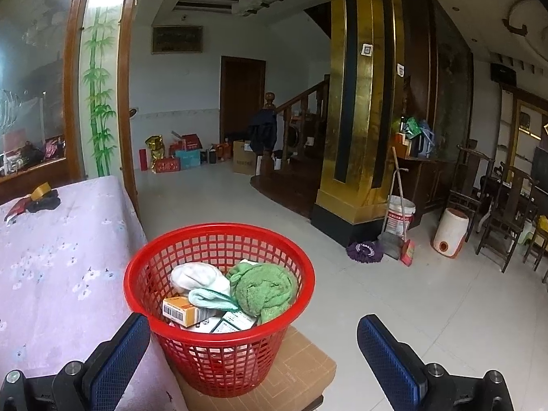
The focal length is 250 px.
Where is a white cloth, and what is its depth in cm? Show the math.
Position in the image: (188, 276)
Edge pixels: (199, 288), (201, 262)
Span in pixels = √((201 - 199)² + (288 - 262)²) = 26 px
True span ≈ 3.5 cm
Depth = focal length × true span / span in pixels = 250 × 3.5 / 26 = 33.7 cm
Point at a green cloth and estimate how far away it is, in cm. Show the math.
Position in the image: (263, 289)
Edge pixels: (238, 303), (287, 269)
Span in pixels = √((287 - 238)² + (303 - 269)²) = 60 px
True span ≈ 6.8 cm
Depth = focal length × true span / span in pixels = 250 × 6.8 / 60 = 28.3 cm
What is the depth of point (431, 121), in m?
1.947
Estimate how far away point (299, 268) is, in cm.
29.3
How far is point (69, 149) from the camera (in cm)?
80.1
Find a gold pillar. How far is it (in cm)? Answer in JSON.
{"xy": [365, 101], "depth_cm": 139.5}
